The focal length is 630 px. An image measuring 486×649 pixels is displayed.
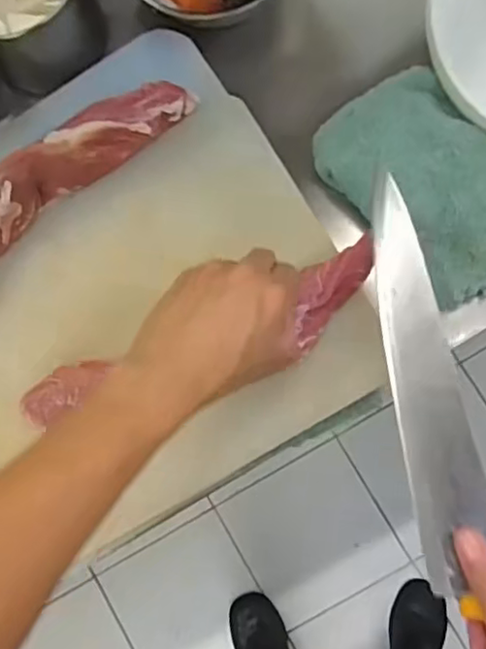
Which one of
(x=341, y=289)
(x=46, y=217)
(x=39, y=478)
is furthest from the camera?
(x=46, y=217)

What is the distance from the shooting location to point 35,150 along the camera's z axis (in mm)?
476

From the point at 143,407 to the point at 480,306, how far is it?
0.304 m

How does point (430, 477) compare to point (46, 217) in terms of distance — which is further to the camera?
point (46, 217)

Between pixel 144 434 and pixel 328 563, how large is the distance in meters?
1.065

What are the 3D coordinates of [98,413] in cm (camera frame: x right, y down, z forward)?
(-7.7, 4.9, 32.4)

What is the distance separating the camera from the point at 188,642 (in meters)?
1.274

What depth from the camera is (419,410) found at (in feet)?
1.353

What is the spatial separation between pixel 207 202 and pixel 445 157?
7.16 inches

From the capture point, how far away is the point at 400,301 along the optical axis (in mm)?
421

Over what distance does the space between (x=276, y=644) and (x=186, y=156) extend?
3.612ft

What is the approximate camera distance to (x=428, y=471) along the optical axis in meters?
0.406

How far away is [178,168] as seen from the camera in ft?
1.668

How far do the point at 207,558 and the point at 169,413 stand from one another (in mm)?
1068

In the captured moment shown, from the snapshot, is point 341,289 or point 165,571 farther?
point 165,571

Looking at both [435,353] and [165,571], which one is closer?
[435,353]

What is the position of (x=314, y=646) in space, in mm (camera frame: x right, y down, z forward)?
(151, 682, 1244)

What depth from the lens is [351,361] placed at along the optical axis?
480 mm

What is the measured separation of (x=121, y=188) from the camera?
1.664 ft

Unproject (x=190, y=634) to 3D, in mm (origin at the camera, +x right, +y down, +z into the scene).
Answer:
(-114, 677, 1276)

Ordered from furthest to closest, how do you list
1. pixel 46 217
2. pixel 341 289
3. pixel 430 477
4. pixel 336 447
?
1. pixel 336 447
2. pixel 46 217
3. pixel 341 289
4. pixel 430 477

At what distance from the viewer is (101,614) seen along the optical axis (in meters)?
1.304

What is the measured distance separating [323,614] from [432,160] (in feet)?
3.471
